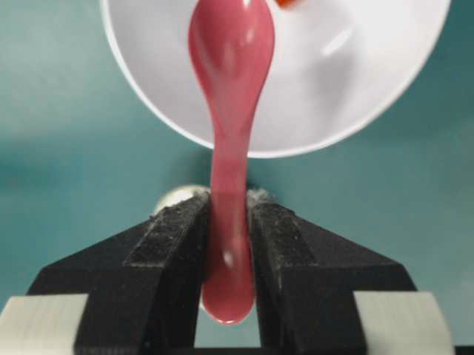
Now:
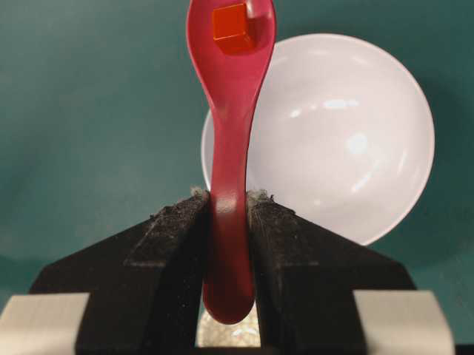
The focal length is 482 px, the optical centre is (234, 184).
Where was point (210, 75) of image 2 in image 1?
moved
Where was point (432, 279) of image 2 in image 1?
[446, 147]
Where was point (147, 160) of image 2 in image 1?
[64, 15]
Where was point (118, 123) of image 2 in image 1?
out of view
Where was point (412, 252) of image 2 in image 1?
[420, 113]
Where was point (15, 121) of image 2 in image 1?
out of view
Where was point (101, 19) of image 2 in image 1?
out of view
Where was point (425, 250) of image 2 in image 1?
[438, 109]
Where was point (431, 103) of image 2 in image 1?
out of view
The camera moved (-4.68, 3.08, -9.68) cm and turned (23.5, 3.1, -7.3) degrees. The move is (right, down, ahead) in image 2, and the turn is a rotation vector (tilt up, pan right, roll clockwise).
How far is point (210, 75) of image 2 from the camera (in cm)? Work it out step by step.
Match in image 1: it moved, so can't triangulate
Estimated depth: about 17.5 cm
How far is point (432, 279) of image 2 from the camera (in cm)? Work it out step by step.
Match in image 1: (446, 147)
Lens distortion: small
Without the rotation = (446, 147) rotated by (-23.5, -3.1, 7.3) degrees = (418, 377)
Disparity in y = 377 - 279 = 98 px
Pixels from centre = 377 - 184 = 193 px
Depth = (focal length * move down - pixels from centre * move ahead) / disparity = (482 * 3.08 - 193 * (-9.68)) / 98 = (1484.56 - (-1868.24)) / 98 = 3352.8 / 98 = 34.2 cm
